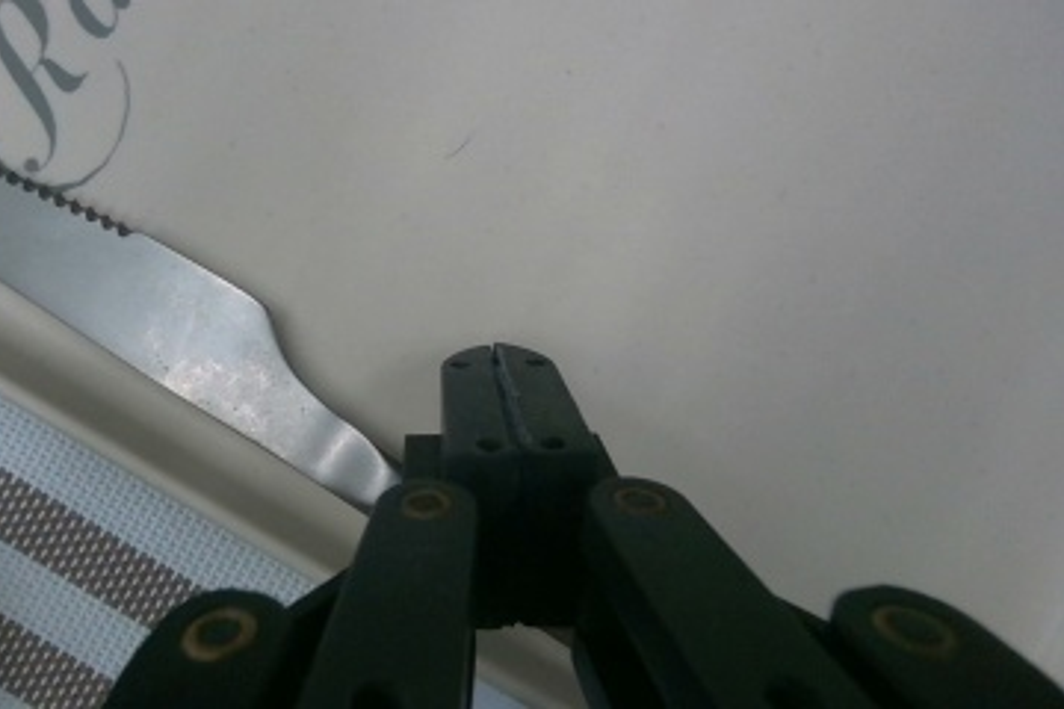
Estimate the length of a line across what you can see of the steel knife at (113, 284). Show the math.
True span ≈ 2.0 cm
Edges: (83, 333), (143, 237)
Span in pixels = √((143 - 83)² + (333 - 237)²) = 113 px
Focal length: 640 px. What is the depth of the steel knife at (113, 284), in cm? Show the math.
Depth = focal length · true span / span in pixels = 640 · 2.0 / 113 = 11.3 cm
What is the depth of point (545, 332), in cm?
11.3
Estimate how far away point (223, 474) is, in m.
0.114
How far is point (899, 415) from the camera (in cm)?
11.3
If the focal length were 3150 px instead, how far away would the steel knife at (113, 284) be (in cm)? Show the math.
Depth = focal length · true span / span in pixels = 3150 · 2.0 / 113 = 55.8 cm
